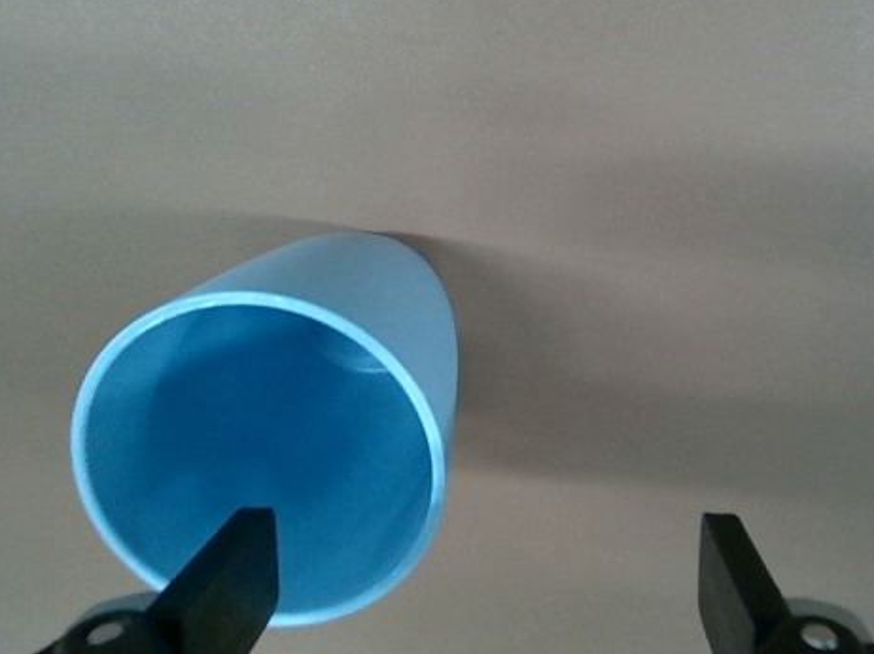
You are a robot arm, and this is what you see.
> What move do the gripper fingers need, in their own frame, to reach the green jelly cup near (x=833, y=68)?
I can't find the green jelly cup in this picture.
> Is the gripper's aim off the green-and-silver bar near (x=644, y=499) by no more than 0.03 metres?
I don't see a green-and-silver bar.
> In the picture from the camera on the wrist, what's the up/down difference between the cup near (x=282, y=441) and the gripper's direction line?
Up by 0.002 metres.
